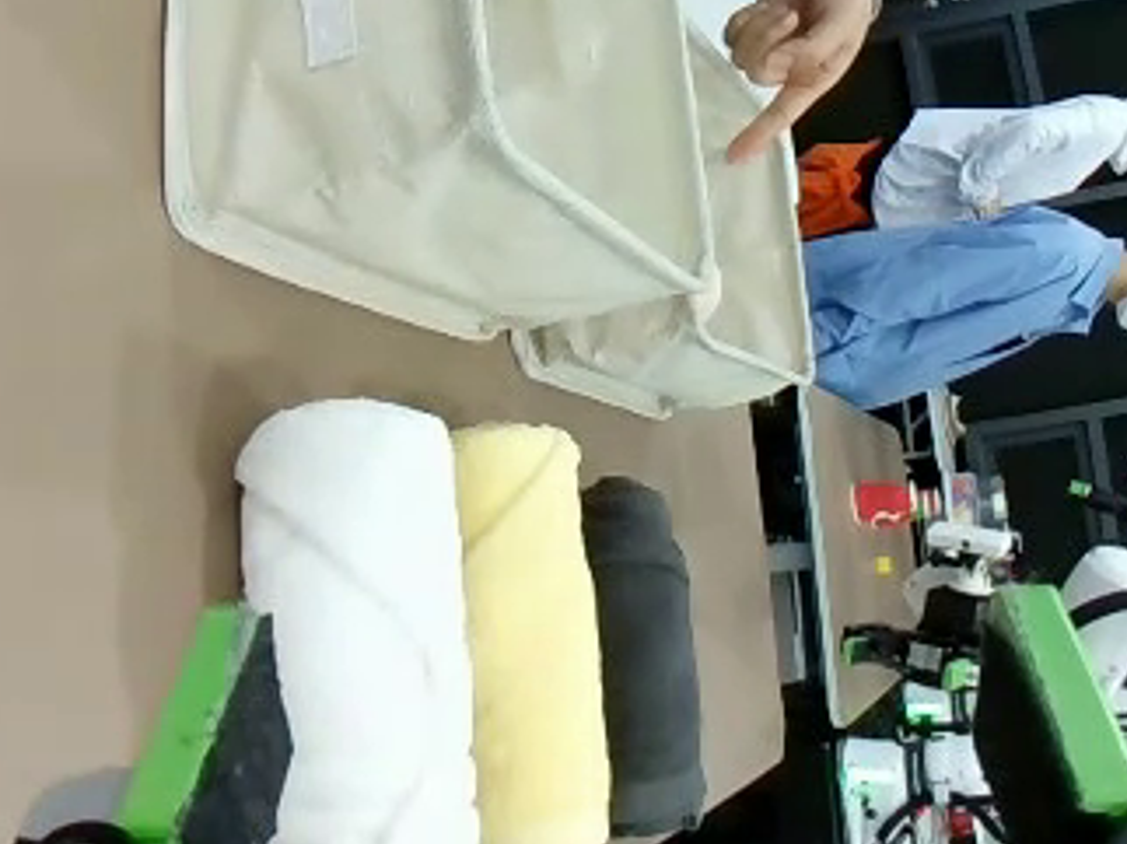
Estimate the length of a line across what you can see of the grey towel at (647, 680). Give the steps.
Actual span ≈ 20.9 cm
Endpoints: (630, 479), (661, 832)
Span in the image = √((661 − 630)² + (832 − 479)²) = 354 px
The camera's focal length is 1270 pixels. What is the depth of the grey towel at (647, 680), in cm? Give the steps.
Distance = focal length × actual span / span in the image = 1270 × 20.9 / 354 = 75.0 cm
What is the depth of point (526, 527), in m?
0.579
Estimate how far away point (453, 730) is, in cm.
44.3
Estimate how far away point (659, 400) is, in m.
0.923
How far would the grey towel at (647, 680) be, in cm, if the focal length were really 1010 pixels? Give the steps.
Distance = focal length × actual span / span in the image = 1010 × 20.9 / 354 = 59.6 cm
